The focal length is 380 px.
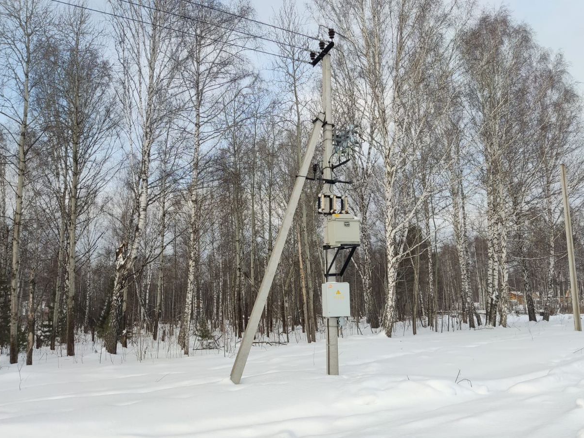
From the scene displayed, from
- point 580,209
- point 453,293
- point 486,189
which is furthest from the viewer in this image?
point 453,293

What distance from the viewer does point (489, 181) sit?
14461 millimetres

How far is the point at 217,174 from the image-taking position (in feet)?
39.6

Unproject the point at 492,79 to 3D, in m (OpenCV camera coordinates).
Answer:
(8.02, -5.59, 15.20)

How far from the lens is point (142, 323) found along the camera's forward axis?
2428 cm

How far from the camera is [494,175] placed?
14760 millimetres

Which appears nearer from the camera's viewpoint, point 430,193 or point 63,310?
point 430,193

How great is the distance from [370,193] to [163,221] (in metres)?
7.70

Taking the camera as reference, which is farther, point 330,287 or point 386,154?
point 386,154

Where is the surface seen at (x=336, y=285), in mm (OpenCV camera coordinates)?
(681, 1022, 5852)

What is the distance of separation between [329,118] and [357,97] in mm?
6431

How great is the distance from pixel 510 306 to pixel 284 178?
2540 centimetres

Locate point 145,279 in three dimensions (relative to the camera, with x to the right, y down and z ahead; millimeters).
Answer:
(-8653, 3577, 22831)

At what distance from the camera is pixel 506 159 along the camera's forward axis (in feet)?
48.9

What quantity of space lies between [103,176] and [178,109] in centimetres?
491

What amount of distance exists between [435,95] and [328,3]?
443cm

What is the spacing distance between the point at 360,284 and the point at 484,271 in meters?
15.2

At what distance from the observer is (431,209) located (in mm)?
18429

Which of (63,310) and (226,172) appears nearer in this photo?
(226,172)

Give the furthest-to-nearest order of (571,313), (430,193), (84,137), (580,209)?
1. (571,313)
2. (580,209)
3. (84,137)
4. (430,193)

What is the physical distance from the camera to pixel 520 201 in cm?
1547

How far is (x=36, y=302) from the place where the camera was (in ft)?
77.0

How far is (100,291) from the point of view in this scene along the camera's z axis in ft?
112
